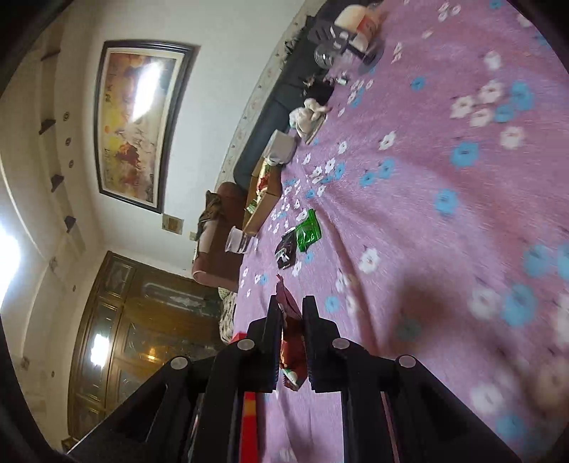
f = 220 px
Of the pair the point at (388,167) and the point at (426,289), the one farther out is the point at (388,167).
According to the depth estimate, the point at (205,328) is 3.039 metres from the camera.
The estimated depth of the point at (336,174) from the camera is 0.285 metres.
